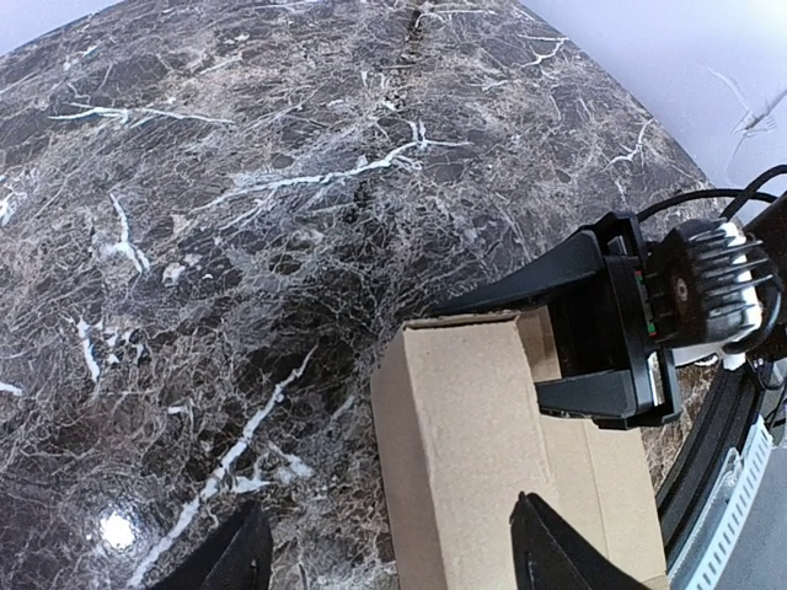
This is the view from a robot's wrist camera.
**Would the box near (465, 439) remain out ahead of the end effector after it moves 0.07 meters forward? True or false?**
False

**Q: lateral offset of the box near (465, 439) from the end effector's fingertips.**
Right 2.7 centimeters

